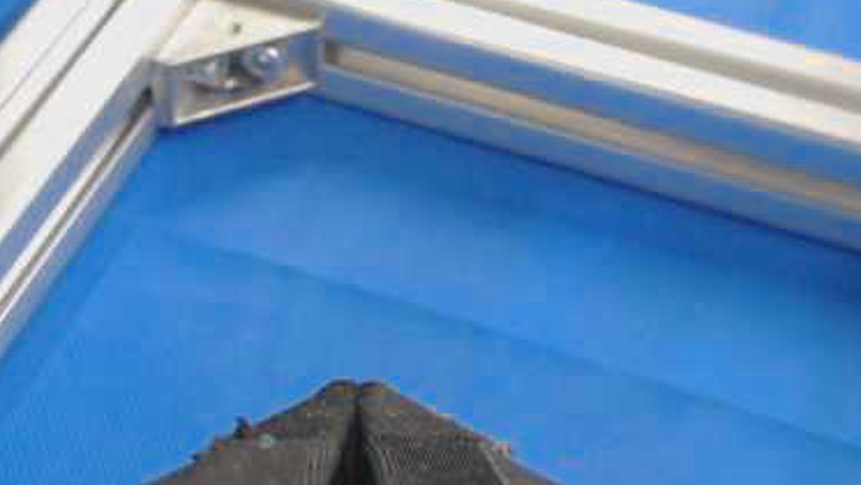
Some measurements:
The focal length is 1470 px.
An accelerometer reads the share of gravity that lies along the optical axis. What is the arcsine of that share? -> Approx. 46°.
